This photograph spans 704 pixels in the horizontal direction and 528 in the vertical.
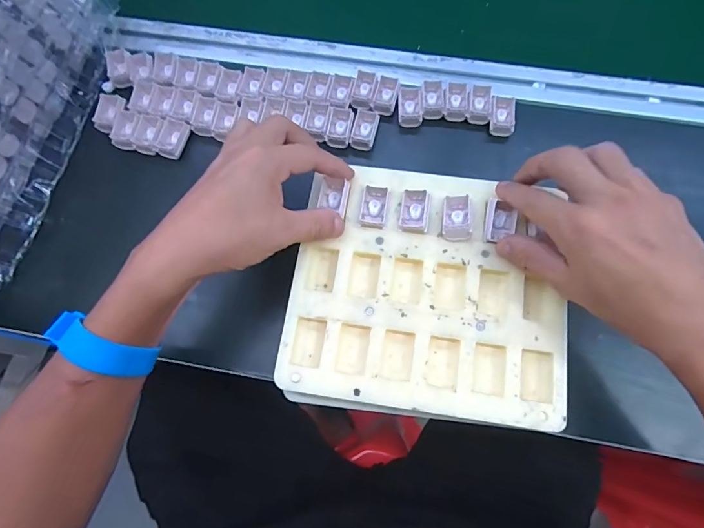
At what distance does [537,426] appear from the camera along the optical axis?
286 mm

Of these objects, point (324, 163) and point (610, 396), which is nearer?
point (324, 163)

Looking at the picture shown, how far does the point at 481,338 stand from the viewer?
0.306 m

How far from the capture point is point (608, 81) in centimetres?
42.5

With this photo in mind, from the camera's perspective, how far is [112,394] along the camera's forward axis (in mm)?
269

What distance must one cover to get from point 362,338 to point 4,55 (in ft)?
1.224

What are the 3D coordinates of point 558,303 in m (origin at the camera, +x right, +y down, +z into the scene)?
(0.150, 0.028, 0.313)

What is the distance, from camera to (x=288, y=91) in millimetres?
425

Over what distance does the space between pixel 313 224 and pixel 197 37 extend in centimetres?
29.0

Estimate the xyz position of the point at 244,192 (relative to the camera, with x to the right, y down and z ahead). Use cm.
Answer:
(-6.6, -4.4, 26.8)

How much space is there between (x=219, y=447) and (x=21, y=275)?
253mm

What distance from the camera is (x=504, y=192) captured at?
317 millimetres

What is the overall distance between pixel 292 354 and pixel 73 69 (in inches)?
14.06

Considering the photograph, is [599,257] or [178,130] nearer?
[599,257]

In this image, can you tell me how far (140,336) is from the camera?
27.2cm

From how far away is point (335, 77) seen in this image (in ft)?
1.384

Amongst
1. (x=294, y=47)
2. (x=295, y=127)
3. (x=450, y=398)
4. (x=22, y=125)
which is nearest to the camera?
(x=450, y=398)

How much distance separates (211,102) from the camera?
0.421 metres

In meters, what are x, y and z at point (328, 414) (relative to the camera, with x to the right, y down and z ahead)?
(-0.039, 0.256, 0.739)

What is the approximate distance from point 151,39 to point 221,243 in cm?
32.2

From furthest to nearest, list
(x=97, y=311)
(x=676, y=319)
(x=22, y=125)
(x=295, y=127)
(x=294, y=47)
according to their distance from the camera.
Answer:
1. (x=294, y=47)
2. (x=22, y=125)
3. (x=295, y=127)
4. (x=97, y=311)
5. (x=676, y=319)

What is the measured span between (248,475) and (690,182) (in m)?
0.507

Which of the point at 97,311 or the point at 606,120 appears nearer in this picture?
the point at 97,311
